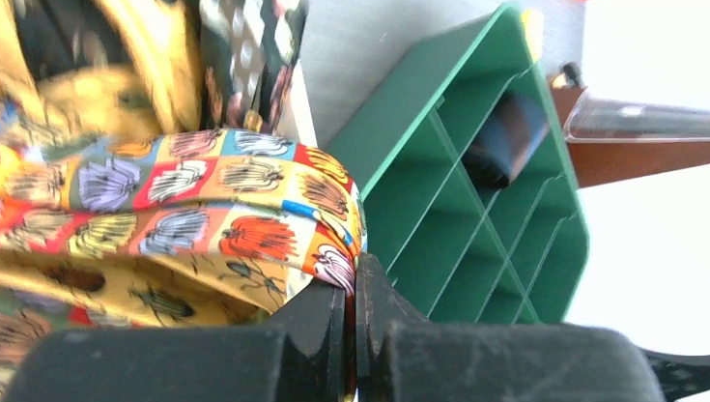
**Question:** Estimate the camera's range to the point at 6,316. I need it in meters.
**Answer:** Approximately 0.128 m

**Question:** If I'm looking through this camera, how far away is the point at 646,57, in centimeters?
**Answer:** Approximately 59.3 cm

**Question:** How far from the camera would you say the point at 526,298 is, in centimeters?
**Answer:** Approximately 40.3 cm

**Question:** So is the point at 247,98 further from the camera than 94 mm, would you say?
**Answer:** Yes

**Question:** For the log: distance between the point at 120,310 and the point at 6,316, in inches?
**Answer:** Approximately 1.2 in

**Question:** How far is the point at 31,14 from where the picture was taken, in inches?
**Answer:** Approximately 6.0 in

